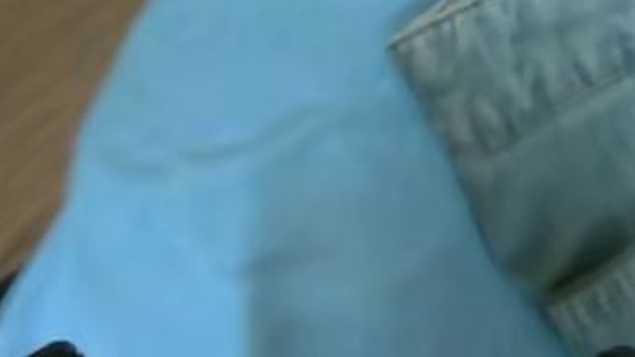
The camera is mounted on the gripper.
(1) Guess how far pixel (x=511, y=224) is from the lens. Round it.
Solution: Its depth is about 19 cm.
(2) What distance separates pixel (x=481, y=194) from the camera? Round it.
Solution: About 19 cm from the camera.
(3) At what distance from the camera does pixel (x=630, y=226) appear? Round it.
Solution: 19 cm, roughly.
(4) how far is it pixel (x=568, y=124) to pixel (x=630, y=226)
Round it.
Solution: That's roughly 4 cm.
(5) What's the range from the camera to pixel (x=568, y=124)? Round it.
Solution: I'd say 19 cm.
